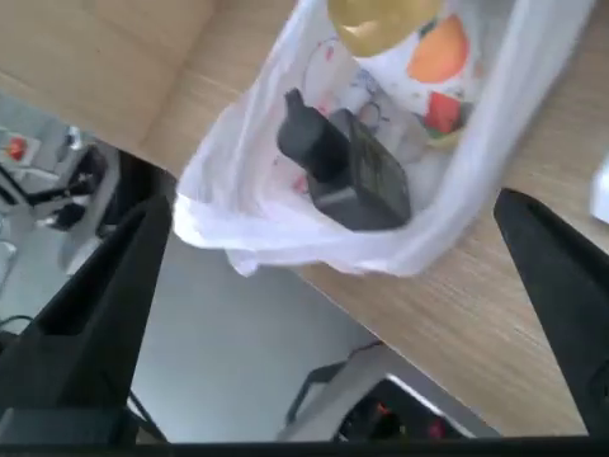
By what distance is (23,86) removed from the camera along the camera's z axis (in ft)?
1.612

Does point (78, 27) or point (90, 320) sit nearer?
point (90, 320)

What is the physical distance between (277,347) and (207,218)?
0.995 metres

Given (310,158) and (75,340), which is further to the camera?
(310,158)

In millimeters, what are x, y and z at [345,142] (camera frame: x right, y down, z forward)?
(26, -54, 261)

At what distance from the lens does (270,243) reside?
0.276 meters

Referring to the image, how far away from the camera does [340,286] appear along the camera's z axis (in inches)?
14.23

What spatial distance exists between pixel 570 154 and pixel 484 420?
18.5 cm

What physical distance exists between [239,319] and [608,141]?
1.181 meters

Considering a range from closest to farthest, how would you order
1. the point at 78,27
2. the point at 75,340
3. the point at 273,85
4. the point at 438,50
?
the point at 75,340
the point at 438,50
the point at 273,85
the point at 78,27

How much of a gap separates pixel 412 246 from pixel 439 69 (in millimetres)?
111

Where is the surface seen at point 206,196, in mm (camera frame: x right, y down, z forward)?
(-68, -22, 284)

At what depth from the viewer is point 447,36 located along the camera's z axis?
0.234 m

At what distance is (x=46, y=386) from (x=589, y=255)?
0.358 ft

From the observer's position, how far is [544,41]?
24.9 centimetres

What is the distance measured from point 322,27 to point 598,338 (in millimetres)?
304

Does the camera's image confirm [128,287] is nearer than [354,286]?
Yes

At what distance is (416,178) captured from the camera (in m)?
0.325

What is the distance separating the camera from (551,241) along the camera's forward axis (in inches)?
3.83

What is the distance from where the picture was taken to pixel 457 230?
300 mm

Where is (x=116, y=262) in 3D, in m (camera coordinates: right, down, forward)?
(-0.044, 0.008, 0.095)

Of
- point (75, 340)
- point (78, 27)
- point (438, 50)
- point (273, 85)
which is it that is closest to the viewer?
point (75, 340)

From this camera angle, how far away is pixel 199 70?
1.910 feet
